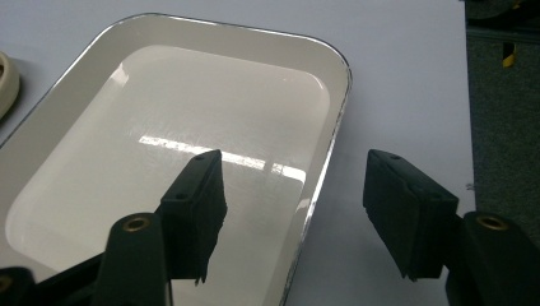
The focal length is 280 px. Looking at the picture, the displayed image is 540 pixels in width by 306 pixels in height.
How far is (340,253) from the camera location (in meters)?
0.111

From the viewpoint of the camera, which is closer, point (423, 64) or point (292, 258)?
point (292, 258)

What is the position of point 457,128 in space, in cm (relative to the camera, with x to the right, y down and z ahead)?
(9.0, -1.2, 13.0)

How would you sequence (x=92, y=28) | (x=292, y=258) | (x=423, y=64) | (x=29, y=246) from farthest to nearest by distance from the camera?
(x=92, y=28) > (x=423, y=64) > (x=29, y=246) > (x=292, y=258)

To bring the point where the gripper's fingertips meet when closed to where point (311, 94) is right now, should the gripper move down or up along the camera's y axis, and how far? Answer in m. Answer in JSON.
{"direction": "up", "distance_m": 0.040}

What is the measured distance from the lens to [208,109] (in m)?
0.152

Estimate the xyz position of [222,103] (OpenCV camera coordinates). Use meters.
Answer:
(-0.026, -0.028, 0.152)

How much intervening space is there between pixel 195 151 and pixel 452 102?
0.431 feet

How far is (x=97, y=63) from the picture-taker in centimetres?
16.5

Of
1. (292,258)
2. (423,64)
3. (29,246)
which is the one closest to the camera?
(292,258)

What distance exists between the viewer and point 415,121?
5.30 inches

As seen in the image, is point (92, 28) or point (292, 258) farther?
point (92, 28)

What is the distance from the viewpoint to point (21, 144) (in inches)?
5.39

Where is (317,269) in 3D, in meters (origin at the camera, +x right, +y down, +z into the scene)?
(0.019, 0.046, 0.109)

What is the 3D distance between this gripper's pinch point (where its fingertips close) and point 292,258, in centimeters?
3.3

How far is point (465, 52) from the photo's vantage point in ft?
0.494

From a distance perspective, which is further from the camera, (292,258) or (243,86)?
(243,86)

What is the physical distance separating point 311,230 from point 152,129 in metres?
0.099

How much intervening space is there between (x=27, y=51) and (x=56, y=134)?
3.56 inches

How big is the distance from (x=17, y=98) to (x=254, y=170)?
0.528 feet

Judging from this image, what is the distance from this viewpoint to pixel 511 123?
2.746ft

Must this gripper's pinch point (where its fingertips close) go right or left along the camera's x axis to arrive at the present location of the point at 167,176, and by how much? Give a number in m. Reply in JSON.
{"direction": "left", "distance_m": 0.059}

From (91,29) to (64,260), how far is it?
6.27 inches

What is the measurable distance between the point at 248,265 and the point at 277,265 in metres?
0.011

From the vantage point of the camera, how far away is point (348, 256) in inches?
4.31

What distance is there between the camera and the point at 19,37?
7.88 inches

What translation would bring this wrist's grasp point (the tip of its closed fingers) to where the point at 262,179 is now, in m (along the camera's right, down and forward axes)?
(-0.012, 0.003, 0.016)
